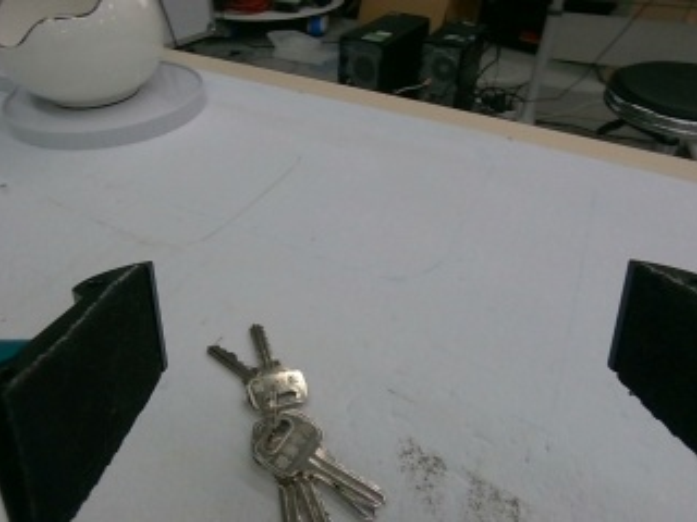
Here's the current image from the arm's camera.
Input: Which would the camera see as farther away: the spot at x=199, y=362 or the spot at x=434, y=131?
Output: The spot at x=434, y=131
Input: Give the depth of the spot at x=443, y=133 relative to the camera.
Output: About 39.4cm
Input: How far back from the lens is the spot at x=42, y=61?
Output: About 33.4cm
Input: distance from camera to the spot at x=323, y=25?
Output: About 281.2cm
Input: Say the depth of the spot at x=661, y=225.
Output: About 30.4cm
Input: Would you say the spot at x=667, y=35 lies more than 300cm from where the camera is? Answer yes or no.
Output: No
